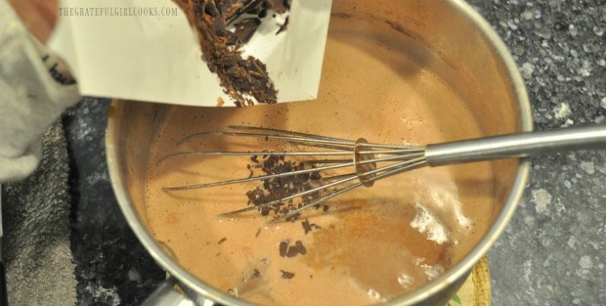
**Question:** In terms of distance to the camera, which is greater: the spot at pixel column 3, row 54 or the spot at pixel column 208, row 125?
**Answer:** the spot at pixel column 208, row 125

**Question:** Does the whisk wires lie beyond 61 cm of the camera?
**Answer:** nope

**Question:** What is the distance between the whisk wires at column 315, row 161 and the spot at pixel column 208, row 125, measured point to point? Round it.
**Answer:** approx. 6 cm

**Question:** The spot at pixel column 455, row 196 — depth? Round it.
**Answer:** approx. 47 cm

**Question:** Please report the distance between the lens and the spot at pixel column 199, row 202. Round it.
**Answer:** approx. 47 cm

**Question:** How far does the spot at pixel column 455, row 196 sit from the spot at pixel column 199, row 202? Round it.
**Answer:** approx. 13 cm

